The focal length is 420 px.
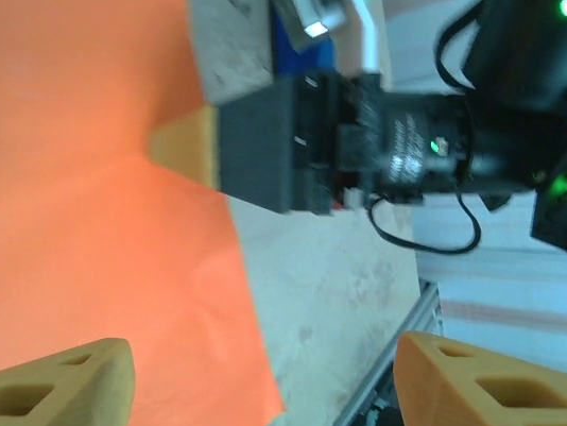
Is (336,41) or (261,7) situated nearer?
(336,41)

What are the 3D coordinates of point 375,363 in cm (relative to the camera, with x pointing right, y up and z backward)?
(11.9, -19.6, -55.3)

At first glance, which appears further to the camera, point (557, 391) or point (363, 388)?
point (363, 388)

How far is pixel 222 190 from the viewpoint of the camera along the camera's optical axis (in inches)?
7.11

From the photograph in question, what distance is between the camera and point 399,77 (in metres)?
0.67

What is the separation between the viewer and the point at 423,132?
0.20 metres

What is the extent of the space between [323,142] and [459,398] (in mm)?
135

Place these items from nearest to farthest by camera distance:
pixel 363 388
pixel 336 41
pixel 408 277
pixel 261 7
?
pixel 336 41 < pixel 261 7 < pixel 363 388 < pixel 408 277

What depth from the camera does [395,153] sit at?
0.661 ft

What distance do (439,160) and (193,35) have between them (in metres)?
0.20

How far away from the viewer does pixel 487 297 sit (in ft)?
2.37

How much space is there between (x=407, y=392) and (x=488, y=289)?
2.325 feet

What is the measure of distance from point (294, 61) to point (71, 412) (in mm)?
341

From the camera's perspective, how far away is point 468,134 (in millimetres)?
211

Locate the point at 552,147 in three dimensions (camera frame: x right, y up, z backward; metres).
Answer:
(0.136, 0.033, -0.216)

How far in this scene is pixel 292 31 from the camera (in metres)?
0.22

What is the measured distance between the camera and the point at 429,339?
0.288 ft
